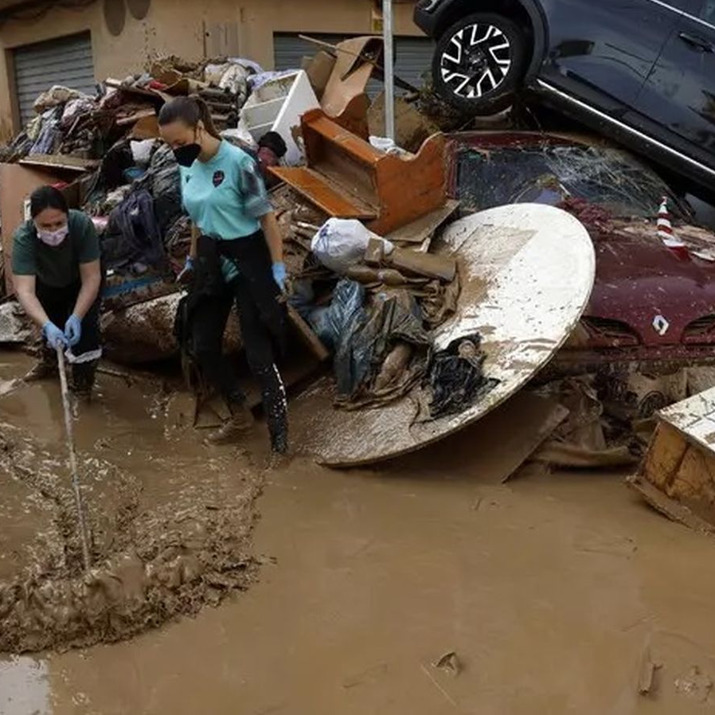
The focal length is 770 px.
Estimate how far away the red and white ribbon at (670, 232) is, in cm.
450.8
